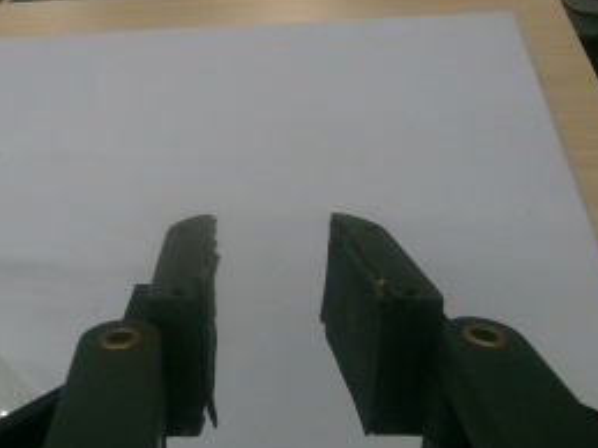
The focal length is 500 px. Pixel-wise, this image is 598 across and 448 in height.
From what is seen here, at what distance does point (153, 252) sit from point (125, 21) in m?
0.247

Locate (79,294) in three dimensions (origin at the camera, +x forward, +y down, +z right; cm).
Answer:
(20.2, 3.0, -9.3)

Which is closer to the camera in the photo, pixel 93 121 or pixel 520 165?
pixel 520 165

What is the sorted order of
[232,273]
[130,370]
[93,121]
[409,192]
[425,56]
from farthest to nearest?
[425,56]
[93,121]
[409,192]
[232,273]
[130,370]

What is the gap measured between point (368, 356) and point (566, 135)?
0.243 meters

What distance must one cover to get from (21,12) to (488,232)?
406 mm

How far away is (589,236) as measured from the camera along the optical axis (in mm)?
215

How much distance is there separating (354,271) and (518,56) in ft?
0.820

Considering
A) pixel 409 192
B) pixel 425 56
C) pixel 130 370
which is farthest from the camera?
pixel 425 56

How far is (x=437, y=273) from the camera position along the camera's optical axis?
0.205 m

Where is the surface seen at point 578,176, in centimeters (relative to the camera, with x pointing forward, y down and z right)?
(25.9, -2.2, 13.1)

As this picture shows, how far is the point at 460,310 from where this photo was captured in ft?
0.639

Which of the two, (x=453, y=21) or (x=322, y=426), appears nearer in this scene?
(x=322, y=426)

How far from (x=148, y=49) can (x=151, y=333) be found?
0.285 meters

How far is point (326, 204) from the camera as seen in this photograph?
0.750 ft

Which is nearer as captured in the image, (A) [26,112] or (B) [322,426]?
(B) [322,426]

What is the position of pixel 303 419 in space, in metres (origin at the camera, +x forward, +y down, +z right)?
(0.170, 0.066, 0.001)

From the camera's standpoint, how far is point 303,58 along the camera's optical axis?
297mm

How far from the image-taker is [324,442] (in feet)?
0.544

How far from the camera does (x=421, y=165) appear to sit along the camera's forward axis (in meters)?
0.241

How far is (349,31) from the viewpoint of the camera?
0.312 meters

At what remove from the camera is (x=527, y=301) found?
0.197 meters

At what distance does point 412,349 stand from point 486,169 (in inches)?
7.14
